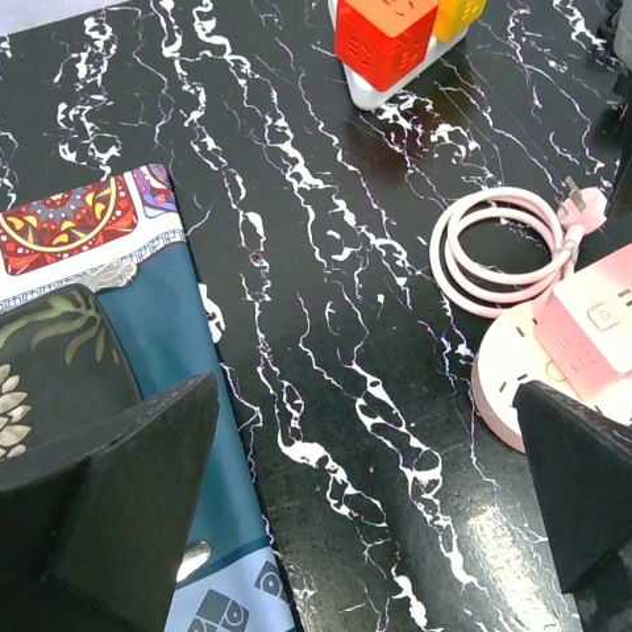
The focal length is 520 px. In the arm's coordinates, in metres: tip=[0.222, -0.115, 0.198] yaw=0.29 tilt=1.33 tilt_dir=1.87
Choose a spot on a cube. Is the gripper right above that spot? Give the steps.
Cube: at (382, 36)
Going straight down, the gripper lands at: (383, 487)
Error right in the image ≈ -0.001 m
Error up in the image ≈ 0.311 m
Image right, in the arm's axes = (cos(yaw), sin(yaw)) = (cos(0.29), sin(0.29)) = (0.958, 0.286)
Image up, in the arm's axes = (-sin(yaw), cos(yaw)) = (-0.286, 0.958)
Move = error right · image right + error up · image up = -0.001 · (0.958, 0.286) + 0.311 · (-0.286, 0.958) = (-0.090, 0.298) m
Target = tip + move = (0.222, -0.115) + (-0.090, 0.298) = (0.132, 0.183) m
Distance to move = √((-0.090)² + 0.298²) = 0.311 m
Lined up (within 0.02 m)? 0.311 ≥ 0.02, so no
